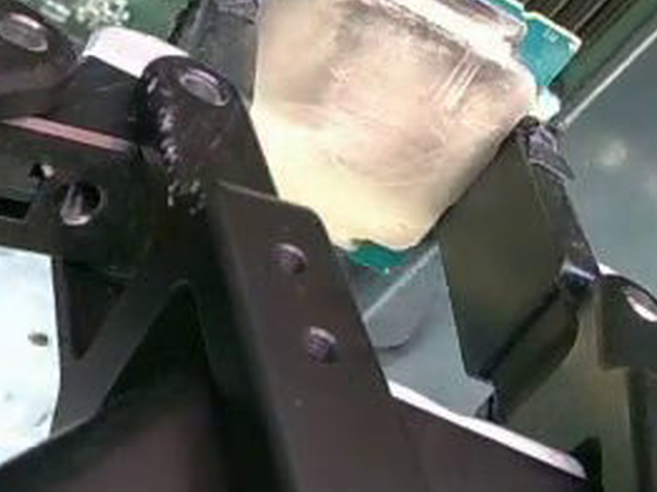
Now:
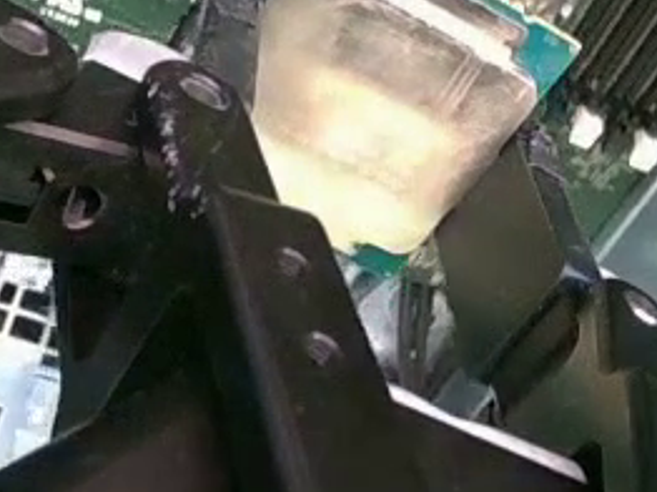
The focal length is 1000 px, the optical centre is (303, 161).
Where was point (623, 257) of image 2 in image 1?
hidden
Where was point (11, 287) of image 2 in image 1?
out of view
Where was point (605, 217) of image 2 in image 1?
hidden
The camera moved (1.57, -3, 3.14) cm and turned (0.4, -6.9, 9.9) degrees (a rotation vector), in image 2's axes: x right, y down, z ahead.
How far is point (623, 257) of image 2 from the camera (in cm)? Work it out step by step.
Same point in image 1: hidden, so can't triangulate
Depth ≈ 31.3 cm
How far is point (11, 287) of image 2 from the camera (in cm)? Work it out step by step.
Same point in image 1: out of view, so can't triangulate
Depth ≈ 34.9 cm
